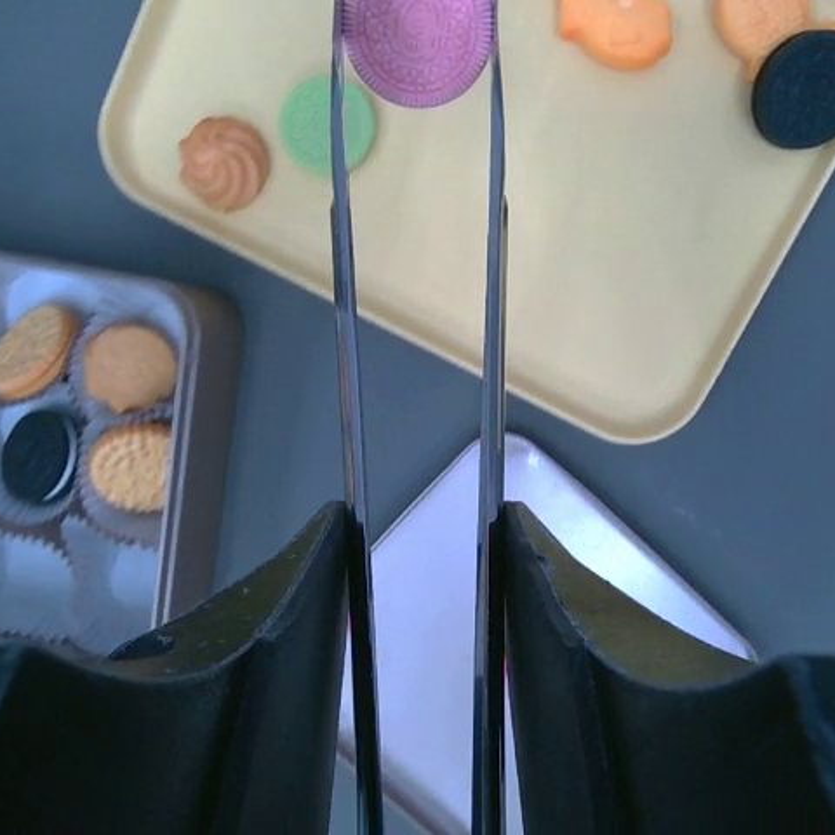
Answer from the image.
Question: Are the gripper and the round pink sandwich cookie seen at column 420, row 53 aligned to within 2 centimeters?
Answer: no

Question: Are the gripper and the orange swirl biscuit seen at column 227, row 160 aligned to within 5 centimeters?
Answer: no

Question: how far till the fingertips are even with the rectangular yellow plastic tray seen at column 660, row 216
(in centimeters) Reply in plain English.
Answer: The rectangular yellow plastic tray seen at column 660, row 216 lies ahead of the gripper tips, along the gripper axis, by 19.2 centimeters.

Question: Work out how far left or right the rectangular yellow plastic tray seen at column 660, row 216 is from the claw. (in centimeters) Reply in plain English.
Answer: The left-right offset of the rectangular yellow plastic tray seen at column 660, row 216 with respect to the end effector is 10.3 centimeters right.

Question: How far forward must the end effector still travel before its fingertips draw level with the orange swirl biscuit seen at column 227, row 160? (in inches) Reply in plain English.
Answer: Projected onto the approach axis, the distance from the fingertips to the orange swirl biscuit seen at column 227, row 160 comes to 8.3 inches.

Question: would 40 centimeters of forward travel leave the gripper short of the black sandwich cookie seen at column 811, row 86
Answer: no

